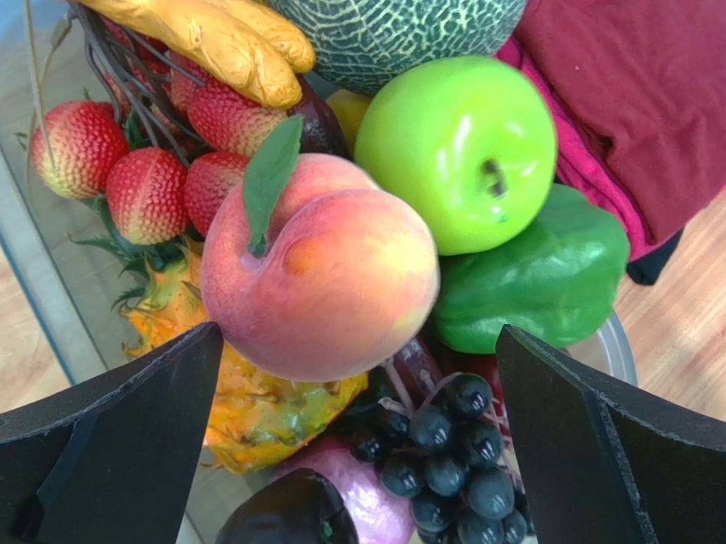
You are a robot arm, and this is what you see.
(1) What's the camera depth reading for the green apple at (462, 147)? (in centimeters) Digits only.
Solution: 17.0
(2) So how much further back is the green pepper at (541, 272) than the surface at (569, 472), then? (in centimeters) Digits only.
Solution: 10.9
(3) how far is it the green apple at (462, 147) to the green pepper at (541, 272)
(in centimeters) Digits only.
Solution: 6.9
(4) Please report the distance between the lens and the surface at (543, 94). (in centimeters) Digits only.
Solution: 33.7
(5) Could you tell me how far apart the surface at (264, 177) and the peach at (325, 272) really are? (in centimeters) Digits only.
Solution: 3.5
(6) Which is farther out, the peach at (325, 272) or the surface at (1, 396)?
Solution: surface at (1, 396)
